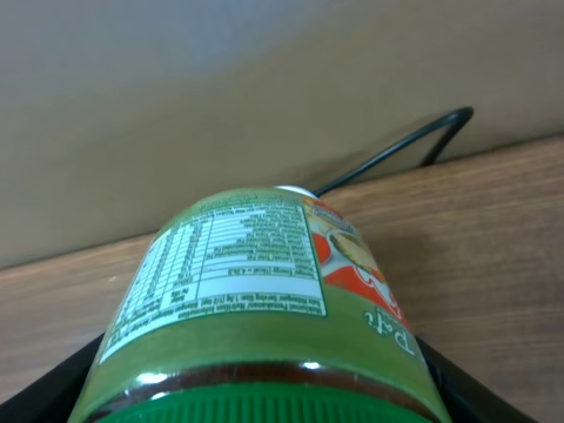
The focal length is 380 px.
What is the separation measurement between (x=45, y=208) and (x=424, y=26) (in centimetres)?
29.1

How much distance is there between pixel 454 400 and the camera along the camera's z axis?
66 mm

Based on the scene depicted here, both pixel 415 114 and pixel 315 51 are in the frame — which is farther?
pixel 415 114

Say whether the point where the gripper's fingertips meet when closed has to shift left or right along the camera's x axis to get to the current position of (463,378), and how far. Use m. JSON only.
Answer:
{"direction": "right", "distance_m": 0.038}

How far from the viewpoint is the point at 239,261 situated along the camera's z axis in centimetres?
7.6

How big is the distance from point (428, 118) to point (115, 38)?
17.8 centimetres

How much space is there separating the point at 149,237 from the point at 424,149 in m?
0.23

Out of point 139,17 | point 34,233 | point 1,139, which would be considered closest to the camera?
point 139,17

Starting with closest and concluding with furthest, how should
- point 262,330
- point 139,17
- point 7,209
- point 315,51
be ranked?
1. point 262,330
2. point 139,17
3. point 315,51
4. point 7,209

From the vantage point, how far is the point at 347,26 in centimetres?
18.0

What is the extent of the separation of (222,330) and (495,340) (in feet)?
0.65

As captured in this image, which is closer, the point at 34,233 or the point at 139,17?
the point at 139,17

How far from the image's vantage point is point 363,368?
0.06 m

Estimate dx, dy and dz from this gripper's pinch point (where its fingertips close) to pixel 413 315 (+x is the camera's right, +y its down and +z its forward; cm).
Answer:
(8.2, 2.7, 13.3)

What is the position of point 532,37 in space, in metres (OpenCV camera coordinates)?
(0.121, -0.085, 0.190)

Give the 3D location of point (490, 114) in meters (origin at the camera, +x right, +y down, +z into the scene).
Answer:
(0.124, -0.058, 0.233)

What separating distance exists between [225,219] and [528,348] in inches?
7.62

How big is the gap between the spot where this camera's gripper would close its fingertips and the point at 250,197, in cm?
3.8

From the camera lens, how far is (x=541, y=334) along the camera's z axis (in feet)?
0.67

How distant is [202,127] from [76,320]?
0.670 ft

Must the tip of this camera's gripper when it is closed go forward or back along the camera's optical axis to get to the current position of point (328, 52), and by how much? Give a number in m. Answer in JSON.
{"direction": "forward", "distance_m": 0.096}

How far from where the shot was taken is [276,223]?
3.48 inches

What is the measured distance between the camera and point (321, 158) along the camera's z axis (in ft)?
0.85

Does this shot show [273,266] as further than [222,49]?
No

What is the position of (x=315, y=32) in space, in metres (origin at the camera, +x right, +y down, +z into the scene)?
(0.016, -0.085, 0.181)

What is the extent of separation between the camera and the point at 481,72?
206mm

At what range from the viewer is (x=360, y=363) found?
6.2 cm
